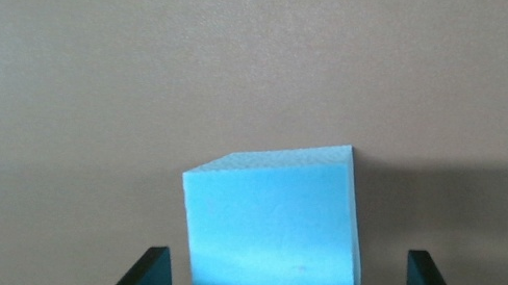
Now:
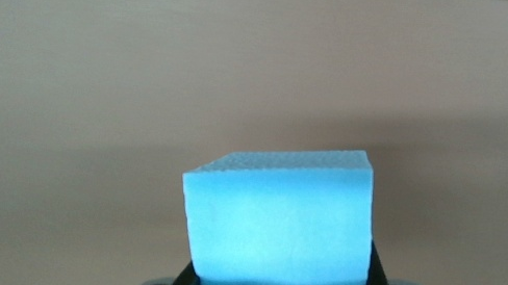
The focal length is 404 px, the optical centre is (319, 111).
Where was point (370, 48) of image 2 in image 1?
out of view
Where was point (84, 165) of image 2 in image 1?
[343, 93]
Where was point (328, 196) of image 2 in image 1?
moved
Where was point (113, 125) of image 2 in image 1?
[394, 23]
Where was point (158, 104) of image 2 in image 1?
out of view
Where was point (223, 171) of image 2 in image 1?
moved
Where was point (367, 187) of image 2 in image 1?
moved
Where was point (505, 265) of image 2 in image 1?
out of view
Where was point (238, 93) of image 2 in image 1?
out of view
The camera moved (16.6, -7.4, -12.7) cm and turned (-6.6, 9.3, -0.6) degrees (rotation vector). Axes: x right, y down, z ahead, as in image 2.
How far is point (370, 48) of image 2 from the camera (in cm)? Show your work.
Same point in image 1: out of view, so can't triangulate
Depth by eye ≈ 31.9 cm
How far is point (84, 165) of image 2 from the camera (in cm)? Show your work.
Same point in image 1: (343, 93)
Lens distortion: small
Corrected for the turn = (343, 93) rotated by (6.6, -9.3, 0.6) degrees = (278, 46)
Shift in x = 278 - 84 = 194 px
Pixels from centre = 278 - 319 = -41 px
Depth = (focal length · move right - pixels from centre · move ahead) / shift = (404 · 16.6 - (-41) · (-12.7)) / 194 = (6706.4 - 520.7) / 194 = 6185.7 / 194 = 31.9 cm
